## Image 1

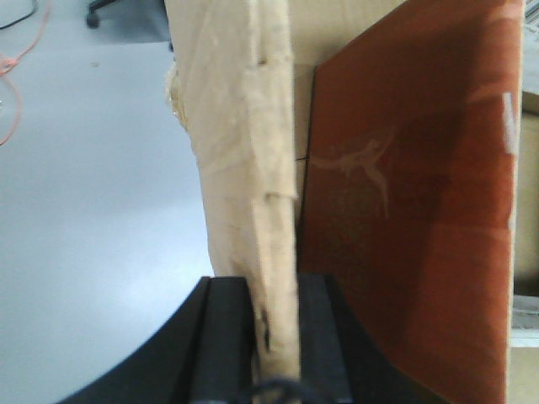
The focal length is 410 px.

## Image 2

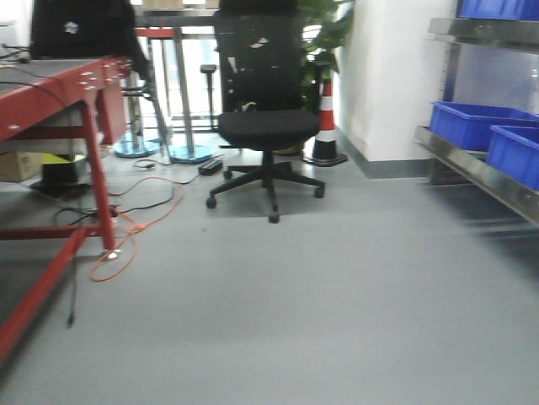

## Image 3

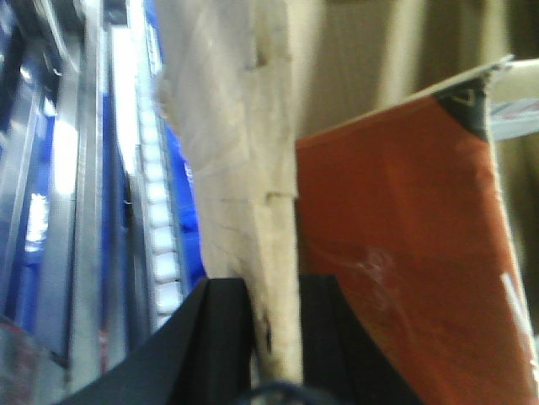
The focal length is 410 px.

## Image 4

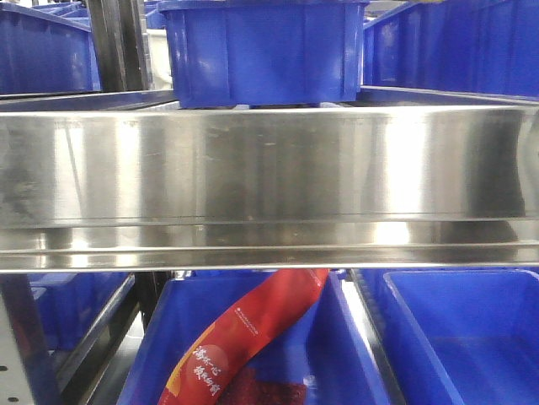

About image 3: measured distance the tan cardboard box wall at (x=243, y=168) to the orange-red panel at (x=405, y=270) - 4.7 inches.
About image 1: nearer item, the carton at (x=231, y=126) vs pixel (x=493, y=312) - The carton at (x=231, y=126).
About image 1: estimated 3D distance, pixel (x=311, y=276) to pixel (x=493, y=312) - 4.1 inches.
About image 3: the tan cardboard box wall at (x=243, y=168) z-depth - 3.4 inches.
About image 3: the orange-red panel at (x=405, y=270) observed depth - 7.0 inches.
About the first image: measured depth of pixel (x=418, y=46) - 8.6 inches.
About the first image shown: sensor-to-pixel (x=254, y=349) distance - 3.6 inches.
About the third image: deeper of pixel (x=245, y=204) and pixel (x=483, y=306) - Pixel (x=483, y=306).
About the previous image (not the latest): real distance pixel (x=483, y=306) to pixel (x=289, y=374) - 3.7 inches.
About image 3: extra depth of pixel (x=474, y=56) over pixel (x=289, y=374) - 10.2 inches.
